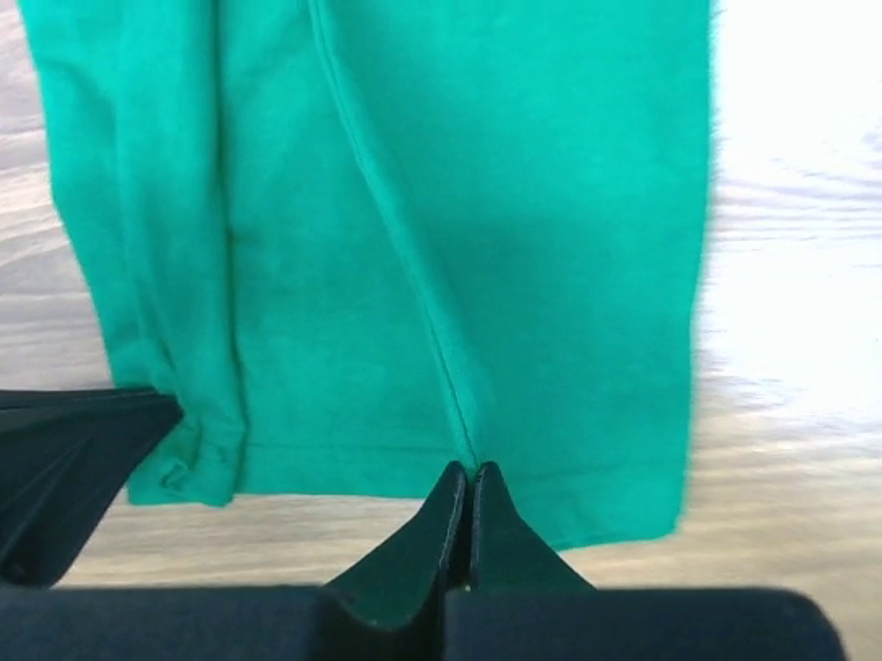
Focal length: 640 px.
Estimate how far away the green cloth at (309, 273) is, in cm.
22.8
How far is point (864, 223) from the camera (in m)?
0.190
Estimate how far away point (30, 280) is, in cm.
24.3
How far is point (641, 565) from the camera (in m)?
0.239
